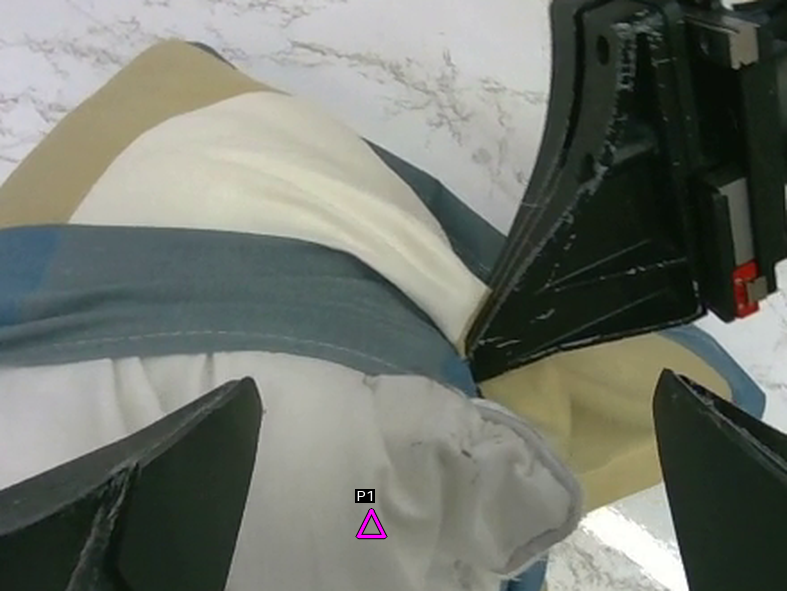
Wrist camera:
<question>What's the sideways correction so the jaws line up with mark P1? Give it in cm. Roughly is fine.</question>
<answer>Left 2 centimeters.</answer>
